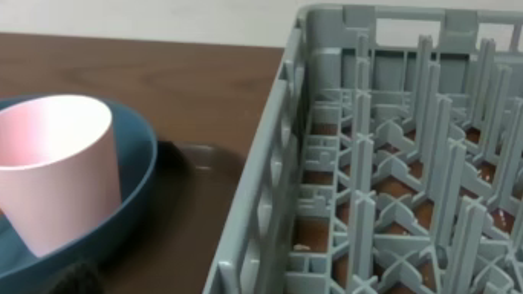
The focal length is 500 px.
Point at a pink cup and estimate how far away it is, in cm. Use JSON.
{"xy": [58, 192], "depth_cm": 26.7}
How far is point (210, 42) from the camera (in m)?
0.616
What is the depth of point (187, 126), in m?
0.455
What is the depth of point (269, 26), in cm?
60.0
